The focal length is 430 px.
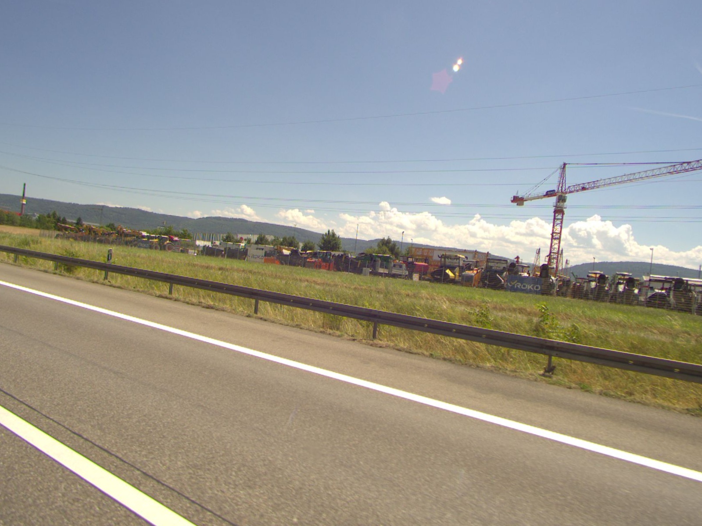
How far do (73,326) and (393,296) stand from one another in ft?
32.8

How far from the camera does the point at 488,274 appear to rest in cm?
4695

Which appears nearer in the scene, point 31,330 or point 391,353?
point 31,330

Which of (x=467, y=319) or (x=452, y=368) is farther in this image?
(x=467, y=319)

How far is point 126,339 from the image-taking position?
7024 millimetres

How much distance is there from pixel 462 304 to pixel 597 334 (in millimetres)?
5761

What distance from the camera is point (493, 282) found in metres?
52.1

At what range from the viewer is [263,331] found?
9.88 meters

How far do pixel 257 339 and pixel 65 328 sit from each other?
332cm

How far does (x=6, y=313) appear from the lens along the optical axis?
795 cm

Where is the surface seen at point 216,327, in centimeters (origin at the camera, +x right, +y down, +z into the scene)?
(-299, 138, 960)

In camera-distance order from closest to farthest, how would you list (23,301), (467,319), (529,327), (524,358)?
(23,301)
(524,358)
(529,327)
(467,319)

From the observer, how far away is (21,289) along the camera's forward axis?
1200cm

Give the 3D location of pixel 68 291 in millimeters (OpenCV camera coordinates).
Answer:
(-8319, 797, 12701)

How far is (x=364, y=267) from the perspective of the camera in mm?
55116

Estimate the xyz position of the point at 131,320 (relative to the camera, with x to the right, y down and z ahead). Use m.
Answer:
(-4.76, 1.21, 9.36)

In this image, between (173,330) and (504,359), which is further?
(504,359)

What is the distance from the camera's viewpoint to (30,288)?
40.1 feet

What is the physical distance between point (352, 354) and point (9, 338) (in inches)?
215

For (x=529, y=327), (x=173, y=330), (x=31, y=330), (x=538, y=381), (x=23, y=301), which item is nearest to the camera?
(x=31, y=330)

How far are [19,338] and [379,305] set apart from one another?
8574 millimetres

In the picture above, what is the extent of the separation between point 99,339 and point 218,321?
144 inches

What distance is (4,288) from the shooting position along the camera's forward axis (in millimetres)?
11502
